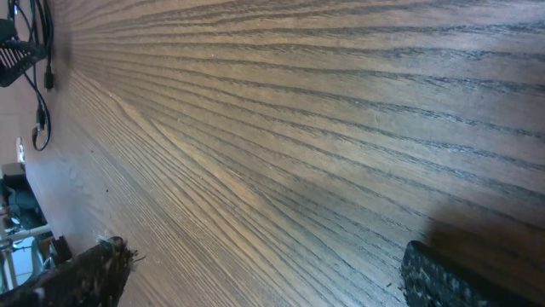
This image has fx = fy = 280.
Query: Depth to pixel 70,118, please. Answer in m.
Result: 0.409
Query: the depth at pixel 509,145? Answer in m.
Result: 0.083
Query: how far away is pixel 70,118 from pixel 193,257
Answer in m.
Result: 0.334
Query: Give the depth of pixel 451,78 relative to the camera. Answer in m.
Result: 0.091
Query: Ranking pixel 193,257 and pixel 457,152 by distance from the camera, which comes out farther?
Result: pixel 193,257
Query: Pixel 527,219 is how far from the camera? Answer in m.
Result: 0.082
